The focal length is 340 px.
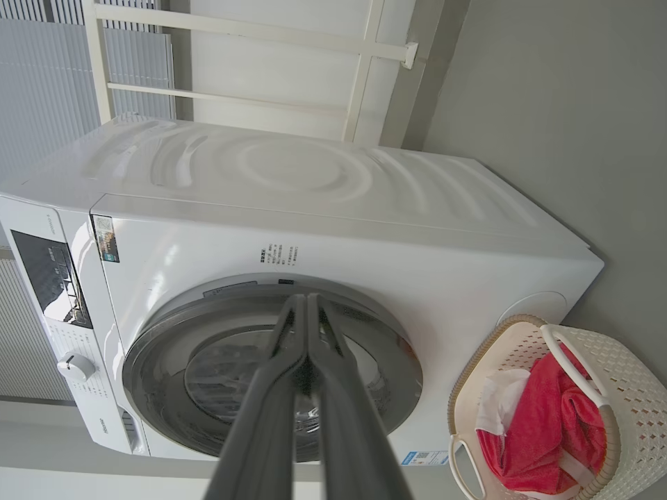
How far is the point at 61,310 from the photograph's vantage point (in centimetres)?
45.0

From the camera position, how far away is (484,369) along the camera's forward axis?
572mm

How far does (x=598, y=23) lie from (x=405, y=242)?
1.712ft

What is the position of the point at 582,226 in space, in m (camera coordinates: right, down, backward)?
(0.407, -0.037, -0.603)

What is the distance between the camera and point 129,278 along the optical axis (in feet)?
1.418

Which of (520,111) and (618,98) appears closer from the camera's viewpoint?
(618,98)

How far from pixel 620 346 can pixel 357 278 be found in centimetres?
37.0

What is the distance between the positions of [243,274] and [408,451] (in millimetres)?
528

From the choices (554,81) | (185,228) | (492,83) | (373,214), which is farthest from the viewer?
(492,83)

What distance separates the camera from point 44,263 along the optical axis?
0.413m

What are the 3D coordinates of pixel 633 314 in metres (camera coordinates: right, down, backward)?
(0.413, 0.089, -0.496)

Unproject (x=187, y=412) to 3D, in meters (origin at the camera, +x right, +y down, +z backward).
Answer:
(-0.262, 0.291, -0.564)

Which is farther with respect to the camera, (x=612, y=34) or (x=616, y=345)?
(x=612, y=34)

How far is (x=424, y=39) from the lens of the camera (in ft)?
3.644

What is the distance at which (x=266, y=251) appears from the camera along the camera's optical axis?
1.421 feet

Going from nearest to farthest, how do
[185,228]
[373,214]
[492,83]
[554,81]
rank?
[185,228]
[373,214]
[554,81]
[492,83]

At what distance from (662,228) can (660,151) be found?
104 millimetres

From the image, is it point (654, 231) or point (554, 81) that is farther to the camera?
point (554, 81)

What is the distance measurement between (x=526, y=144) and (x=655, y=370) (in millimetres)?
484

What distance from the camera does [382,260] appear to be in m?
0.464

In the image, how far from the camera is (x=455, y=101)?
1.074 metres

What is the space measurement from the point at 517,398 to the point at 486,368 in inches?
2.40

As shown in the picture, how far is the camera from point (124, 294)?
0.443 metres
